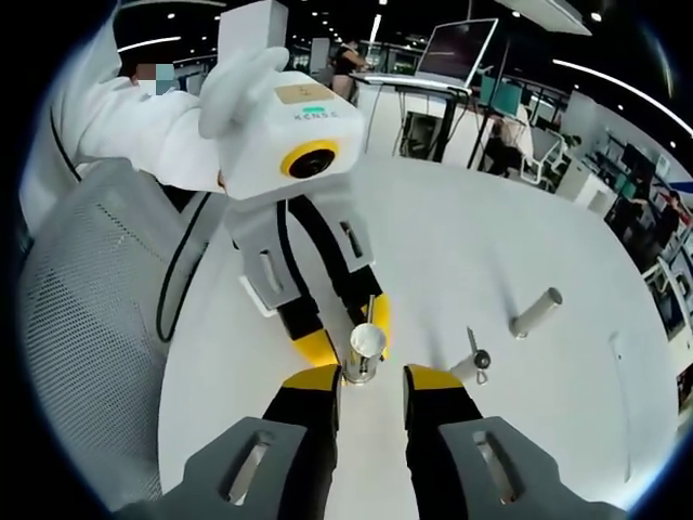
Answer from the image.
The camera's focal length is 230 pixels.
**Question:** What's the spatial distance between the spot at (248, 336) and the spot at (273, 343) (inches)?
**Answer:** Looks like 0.9 inches.

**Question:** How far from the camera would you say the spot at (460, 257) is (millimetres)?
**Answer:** I'd say 255 millimetres.

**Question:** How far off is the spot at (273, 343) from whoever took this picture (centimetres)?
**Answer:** Around 17.0 centimetres.

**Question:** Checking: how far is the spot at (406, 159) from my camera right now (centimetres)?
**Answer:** The spot at (406, 159) sits about 42.9 centimetres away.

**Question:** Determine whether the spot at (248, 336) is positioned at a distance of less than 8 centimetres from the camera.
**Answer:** No

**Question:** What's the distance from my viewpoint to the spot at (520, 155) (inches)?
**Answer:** Approximately 59.6 inches.

